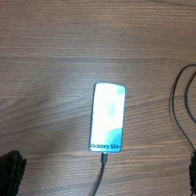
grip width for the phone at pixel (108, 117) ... 2.9 in.
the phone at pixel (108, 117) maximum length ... 6.2 in.
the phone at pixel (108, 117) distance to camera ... 16.2 in.
